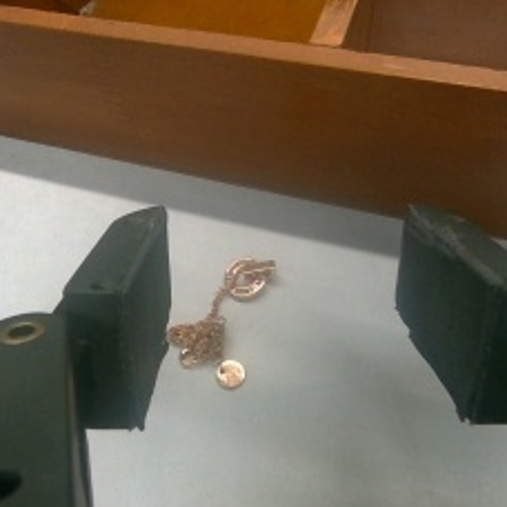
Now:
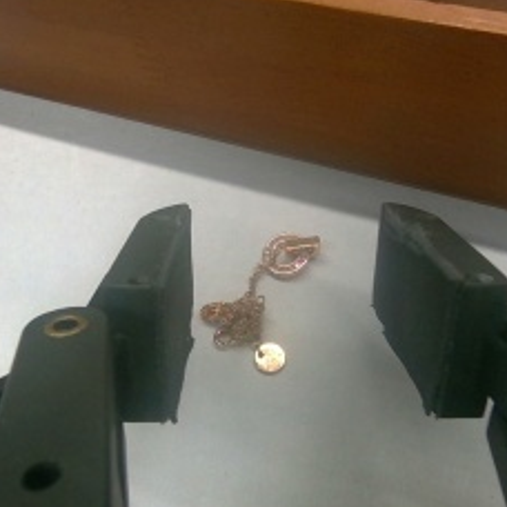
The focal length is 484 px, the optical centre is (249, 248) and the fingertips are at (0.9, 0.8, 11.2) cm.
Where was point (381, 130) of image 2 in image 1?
[325, 161]
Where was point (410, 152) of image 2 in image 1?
[353, 180]
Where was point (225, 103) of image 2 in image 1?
[186, 141]
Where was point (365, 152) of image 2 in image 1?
[314, 181]
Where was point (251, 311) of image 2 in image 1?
[212, 332]
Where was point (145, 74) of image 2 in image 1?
[113, 117]
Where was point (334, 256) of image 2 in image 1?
[290, 278]
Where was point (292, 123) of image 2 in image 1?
[247, 157]
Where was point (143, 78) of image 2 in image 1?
[111, 121]
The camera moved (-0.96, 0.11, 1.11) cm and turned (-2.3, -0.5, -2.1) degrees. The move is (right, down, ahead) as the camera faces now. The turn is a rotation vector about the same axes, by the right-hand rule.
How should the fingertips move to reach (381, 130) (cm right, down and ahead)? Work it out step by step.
In image 1: (325, 161)
Lens distortion: small
Without the rotation = (325, 161) rotated by (2.3, 0.5, 2.1) degrees = (333, 144)
Parallax in x = 333 - 381 = -48 px
Pixels from centre = 333 - 249 = 84 px
Depth = (focal length * move right - pixels from centre * move ahead) / parallax = (484 * (-0.96) - 84 * 1.11) / (-48) = (-464.64 - 93.24) / (-48) = -557.88 / (-48) = 11.6 cm
Right of the camera = (x - centre x) * depth / focal length = (381 - 249) * 11.6 / 484 = 3.2 cm
Down from the camera = (y - centre y) * depth / focal length = (130 - 248) * 11.6 / 484 = -2.8 cm
Offset = (right, down, depth) - fingertips = (3.2, -2.8, 11.6) - (0.9, 0.8, 11.2) = (2.3, -3.6, 0.4) cm
Would the fingertips close on that exact spot? no
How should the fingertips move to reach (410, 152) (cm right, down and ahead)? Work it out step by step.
In image 1: (353, 180)
Lens distortion: small
Without the rotation = (353, 180) rotated by (2.3, 0.5, 2.1) degrees = (361, 164)
Parallax in x = 361 - 410 = -49 px
Pixels from centre = 361 - 249 = 112 px
Depth = (focal length * move right - pixels from centre * move ahead) / parallax = (484 * (-0.96) - 112 * 1.11) / (-49) = (-464.64 - 124.32) / (-49) = -588.96 / (-49) = 12.0 cm
Right of the camera = (x - centre x) * depth / focal length = (410 - 249) * 12.0 / 484 = 4.0 cm
Down from the camera = (y - centre y) * depth / focal length = (152 - 248) * 12.0 / 484 = -2.4 cm
Offset = (right, down, depth) - fingertips = (4.0, -2.4, 12.0) - (0.9, 0.8, 11.2) = (3.1, -3.2, 0.8) cm
Would the fingertips close on that exact spot? no
